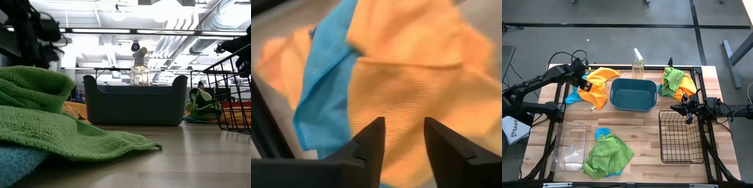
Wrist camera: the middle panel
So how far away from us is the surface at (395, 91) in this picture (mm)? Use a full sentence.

The surface at (395, 91) has a depth from the camera of 137 millimetres.

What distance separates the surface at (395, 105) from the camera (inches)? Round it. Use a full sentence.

The range from the camera to the surface at (395, 105) is 5 inches.

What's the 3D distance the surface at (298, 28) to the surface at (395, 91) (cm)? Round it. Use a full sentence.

The actual distance between the surface at (298, 28) and the surface at (395, 91) is close to 16 centimetres.

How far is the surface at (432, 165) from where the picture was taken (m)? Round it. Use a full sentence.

Seen from the camera, the surface at (432, 165) lies at a depth of 0.09 metres.

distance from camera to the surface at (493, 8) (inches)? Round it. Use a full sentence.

Looking through the camera, the surface at (493, 8) is about 8 inches away.

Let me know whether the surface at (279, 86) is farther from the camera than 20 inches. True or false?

False

